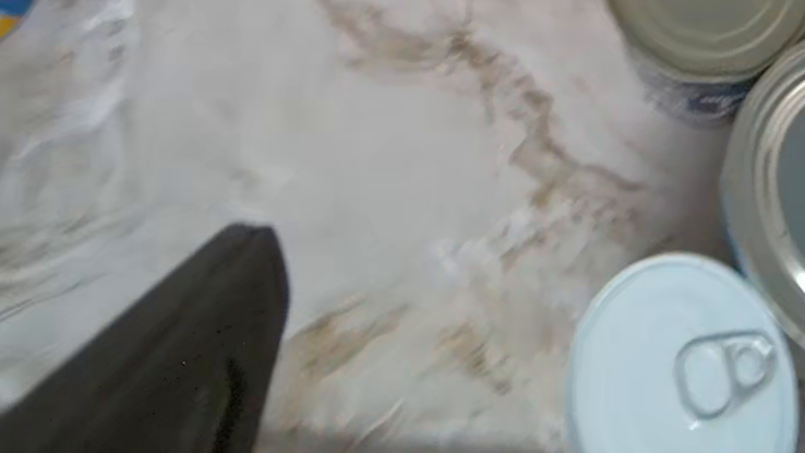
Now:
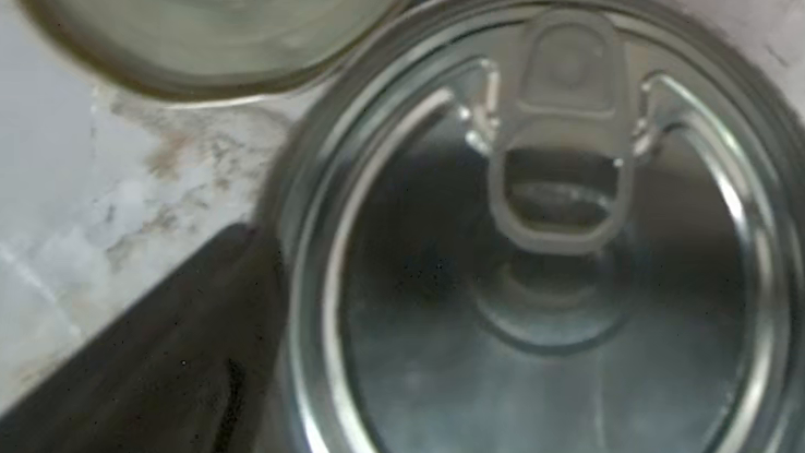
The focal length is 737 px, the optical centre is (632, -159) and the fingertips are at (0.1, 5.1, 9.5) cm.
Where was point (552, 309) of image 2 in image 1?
out of view
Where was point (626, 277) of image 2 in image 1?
out of view
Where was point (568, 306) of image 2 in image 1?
out of view
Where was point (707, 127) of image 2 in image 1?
out of view
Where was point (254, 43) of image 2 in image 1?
[719, 58]
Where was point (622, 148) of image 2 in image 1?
out of view
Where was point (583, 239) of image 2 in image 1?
out of view
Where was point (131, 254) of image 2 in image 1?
[517, 260]
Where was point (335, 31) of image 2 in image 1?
[752, 58]
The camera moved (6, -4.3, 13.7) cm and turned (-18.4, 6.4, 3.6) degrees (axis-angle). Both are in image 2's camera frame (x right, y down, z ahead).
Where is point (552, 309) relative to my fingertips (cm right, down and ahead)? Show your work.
Same point in image 1: out of view, so can't triangulate
Depth by eye ≈ 10.4 cm
Right of the camera ≈ -1.1 cm
Down from the camera ≈ 6.2 cm
From the fingertips = (right, down, depth) - fingertips = (-1.1, 6.2, 10.4) - (0.1, 5.1, 9.5) = (-1.2, 1.1, 0.9) cm
Is that point where the fingertips would close? maybe
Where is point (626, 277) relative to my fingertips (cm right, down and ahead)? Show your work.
Same point in image 1: out of view, so can't triangulate
Depth by eye ≈ 10.5 cm
Right of the camera ≈ -0.1 cm
Down from the camera ≈ 5.8 cm
From the fingertips = (right, down, depth) - fingertips = (-0.1, 5.8, 10.5) - (0.1, 5.1, 9.5) = (-0.2, 0.7, 1.0) cm
Is that point where the fingertips would close? maybe
